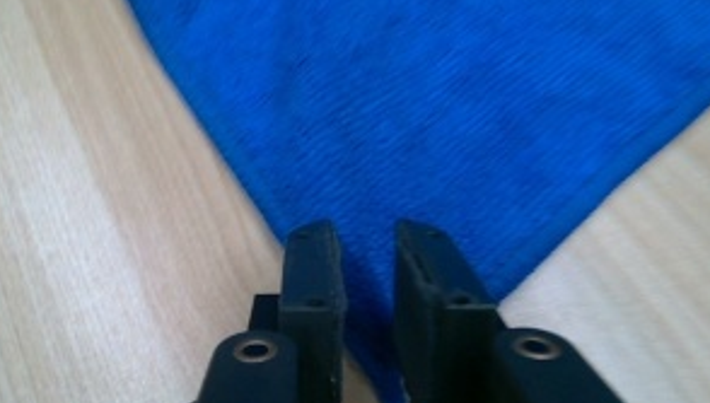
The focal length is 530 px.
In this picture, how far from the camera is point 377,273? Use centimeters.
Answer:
10.1 centimetres
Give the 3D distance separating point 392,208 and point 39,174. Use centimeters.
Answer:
8.6 centimetres
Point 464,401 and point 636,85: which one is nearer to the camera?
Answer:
point 464,401
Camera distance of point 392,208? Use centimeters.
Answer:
11.0 centimetres
